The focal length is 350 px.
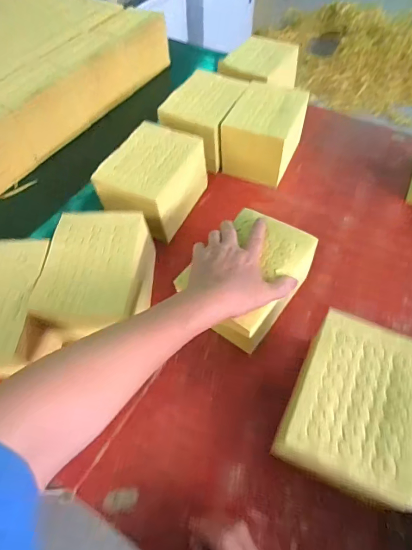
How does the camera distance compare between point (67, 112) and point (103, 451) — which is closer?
point (103, 451)

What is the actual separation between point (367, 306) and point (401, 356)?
170 millimetres

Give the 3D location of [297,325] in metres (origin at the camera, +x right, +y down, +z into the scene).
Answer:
(0.133, 0.073, 0.507)

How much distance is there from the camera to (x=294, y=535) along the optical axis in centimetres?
37.7

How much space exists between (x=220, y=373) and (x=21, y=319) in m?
0.26

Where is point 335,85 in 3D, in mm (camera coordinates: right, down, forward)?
(874, -1278, 2368)

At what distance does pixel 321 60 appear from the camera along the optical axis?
2446mm

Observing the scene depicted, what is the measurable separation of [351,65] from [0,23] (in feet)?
7.48

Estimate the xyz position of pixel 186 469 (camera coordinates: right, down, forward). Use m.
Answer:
(-0.024, 0.232, 0.420)

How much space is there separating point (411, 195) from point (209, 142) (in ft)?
1.26

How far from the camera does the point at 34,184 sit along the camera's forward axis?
0.69 meters

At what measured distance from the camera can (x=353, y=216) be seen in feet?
2.10

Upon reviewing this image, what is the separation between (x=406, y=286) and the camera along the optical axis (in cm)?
55.2

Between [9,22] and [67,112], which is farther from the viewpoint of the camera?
[9,22]

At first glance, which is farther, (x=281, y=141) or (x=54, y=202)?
(x=54, y=202)

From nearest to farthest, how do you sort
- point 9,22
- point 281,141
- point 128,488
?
1. point 128,488
2. point 281,141
3. point 9,22

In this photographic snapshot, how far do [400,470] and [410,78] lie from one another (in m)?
2.70

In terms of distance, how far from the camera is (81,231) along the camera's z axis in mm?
482

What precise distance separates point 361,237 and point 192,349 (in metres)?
0.36

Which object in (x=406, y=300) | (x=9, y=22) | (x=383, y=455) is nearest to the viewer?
(x=383, y=455)

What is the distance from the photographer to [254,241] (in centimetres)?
45.6

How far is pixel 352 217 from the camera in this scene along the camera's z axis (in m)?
0.64

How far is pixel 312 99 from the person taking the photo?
234.1 centimetres
